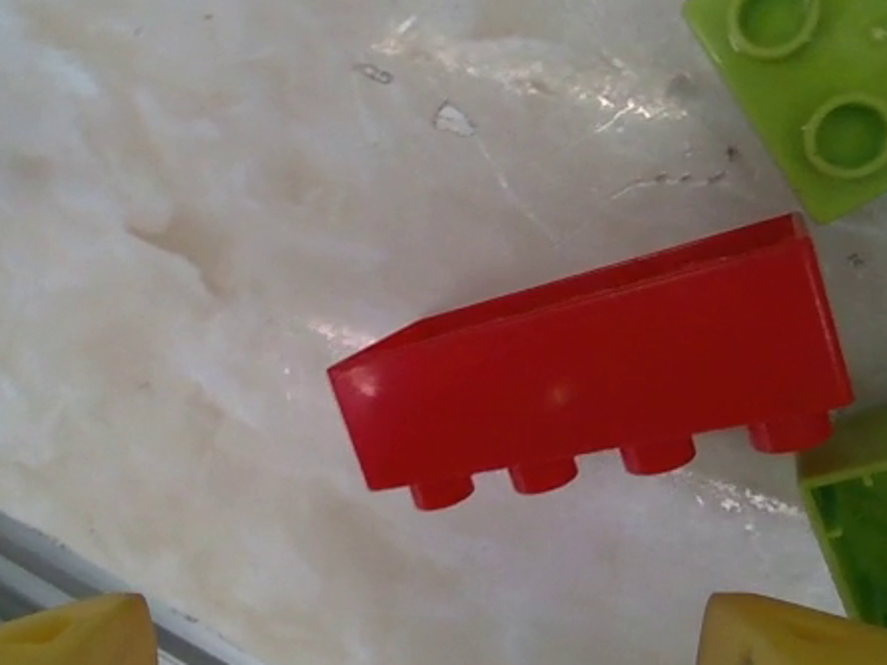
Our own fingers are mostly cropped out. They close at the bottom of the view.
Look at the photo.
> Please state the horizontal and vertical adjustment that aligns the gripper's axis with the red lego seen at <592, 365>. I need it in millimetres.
Right: 20 millimetres / up: 29 millimetres
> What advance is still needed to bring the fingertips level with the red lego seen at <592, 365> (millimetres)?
14 millimetres
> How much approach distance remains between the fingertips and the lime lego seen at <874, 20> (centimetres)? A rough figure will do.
2 centimetres
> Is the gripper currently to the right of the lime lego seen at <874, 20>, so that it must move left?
Nope
